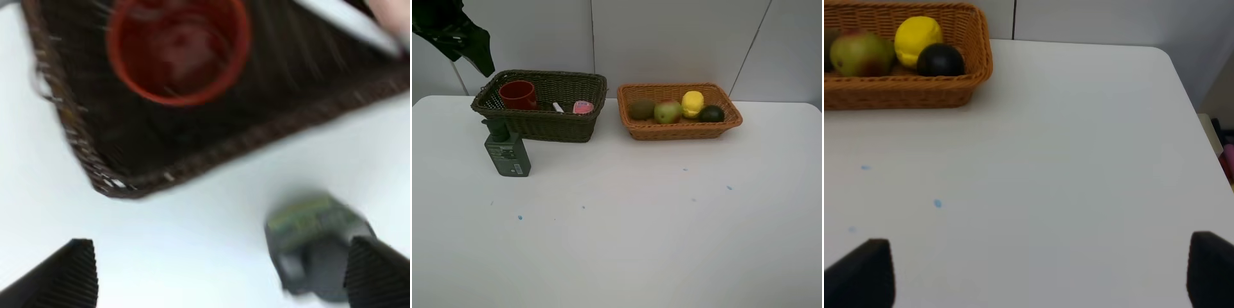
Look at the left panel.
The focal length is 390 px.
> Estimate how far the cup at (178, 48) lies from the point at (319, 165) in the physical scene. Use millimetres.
152 mm
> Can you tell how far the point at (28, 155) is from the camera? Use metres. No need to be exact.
0.35 m
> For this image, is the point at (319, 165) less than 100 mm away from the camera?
no
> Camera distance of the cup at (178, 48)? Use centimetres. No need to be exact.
32 cm
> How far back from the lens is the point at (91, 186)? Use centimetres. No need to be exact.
35 cm
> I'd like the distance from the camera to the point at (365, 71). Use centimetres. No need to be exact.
30 cm
